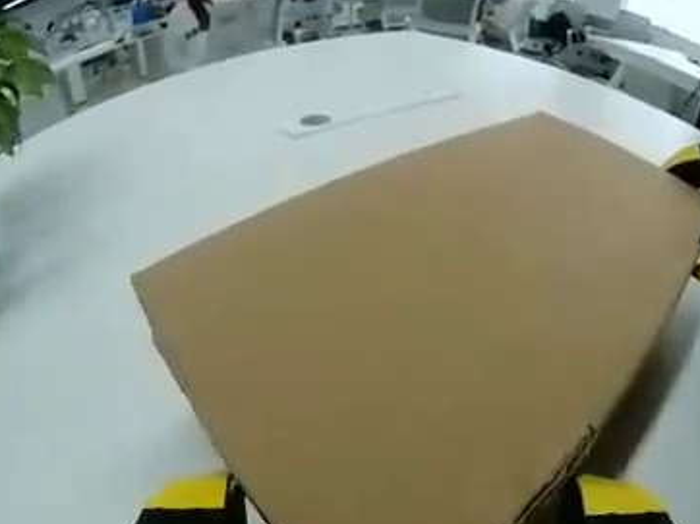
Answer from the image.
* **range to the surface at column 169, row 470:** 175 mm
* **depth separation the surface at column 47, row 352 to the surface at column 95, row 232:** 110 mm
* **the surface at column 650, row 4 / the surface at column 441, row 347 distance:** 5357 mm
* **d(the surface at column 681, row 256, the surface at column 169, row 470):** 277 mm
